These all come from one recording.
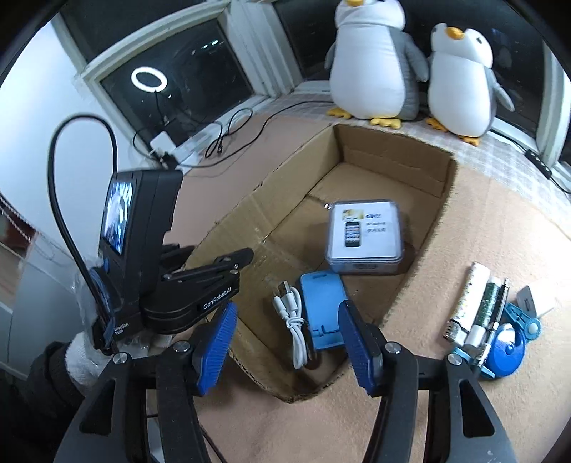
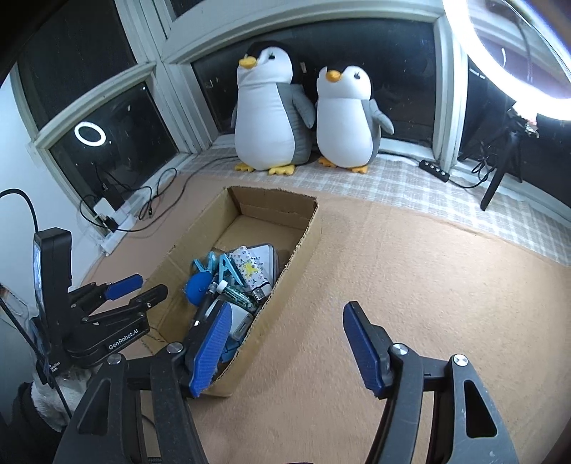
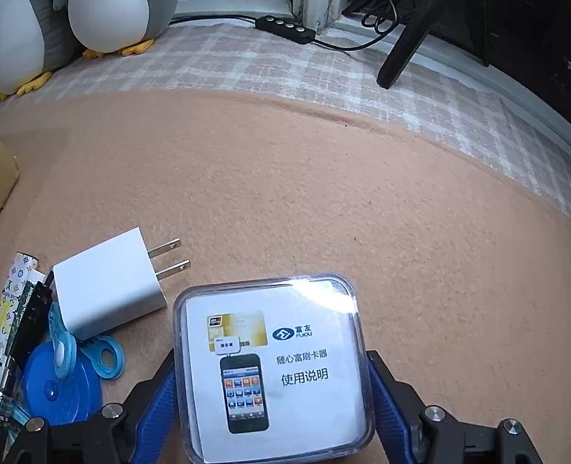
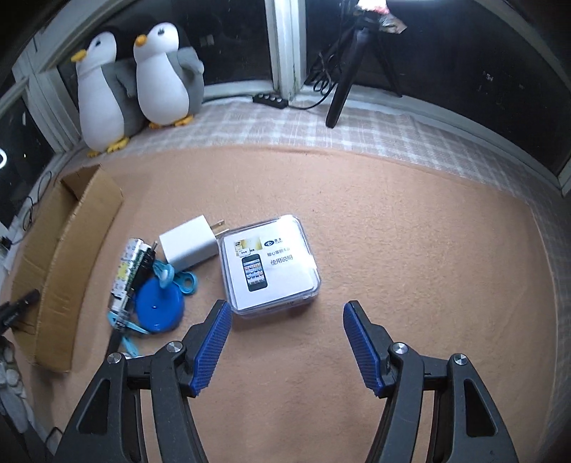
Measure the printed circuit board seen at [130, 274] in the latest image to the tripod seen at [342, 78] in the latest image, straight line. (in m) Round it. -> 0.35 metres
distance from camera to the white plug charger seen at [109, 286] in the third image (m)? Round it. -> 0.10 metres
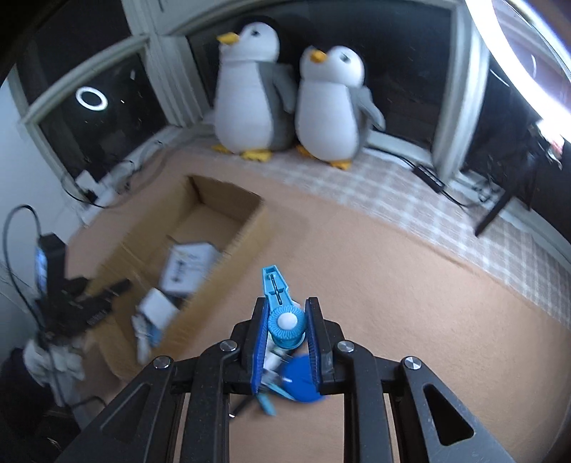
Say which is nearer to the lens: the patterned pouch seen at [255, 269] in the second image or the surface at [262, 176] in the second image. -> the patterned pouch seen at [255, 269] in the second image
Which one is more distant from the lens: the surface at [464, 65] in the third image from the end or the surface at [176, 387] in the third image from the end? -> the surface at [464, 65] in the third image from the end
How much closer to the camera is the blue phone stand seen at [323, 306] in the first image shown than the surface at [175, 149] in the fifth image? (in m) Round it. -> 0.33 metres
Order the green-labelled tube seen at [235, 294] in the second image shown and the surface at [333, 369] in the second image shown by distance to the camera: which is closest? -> the surface at [333, 369] in the second image shown
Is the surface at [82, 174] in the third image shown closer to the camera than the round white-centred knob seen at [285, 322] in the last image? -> no
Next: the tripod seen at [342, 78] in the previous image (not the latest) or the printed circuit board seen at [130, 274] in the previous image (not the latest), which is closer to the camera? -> the printed circuit board
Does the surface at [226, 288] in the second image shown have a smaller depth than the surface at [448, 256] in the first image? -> no
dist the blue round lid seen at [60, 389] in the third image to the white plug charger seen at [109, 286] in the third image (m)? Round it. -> 0.06 metres
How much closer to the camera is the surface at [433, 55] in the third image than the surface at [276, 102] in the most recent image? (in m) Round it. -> 0.06 metres
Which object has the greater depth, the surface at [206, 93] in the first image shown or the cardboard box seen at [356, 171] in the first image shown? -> the surface at [206, 93] in the first image shown
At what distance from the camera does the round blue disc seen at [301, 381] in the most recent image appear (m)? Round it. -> 0.18 metres
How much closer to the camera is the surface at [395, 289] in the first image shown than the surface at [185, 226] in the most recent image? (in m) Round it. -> 0.14 metres
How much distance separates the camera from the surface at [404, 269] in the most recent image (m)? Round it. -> 0.24 metres
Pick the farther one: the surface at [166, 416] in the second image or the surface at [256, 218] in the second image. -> the surface at [256, 218] in the second image
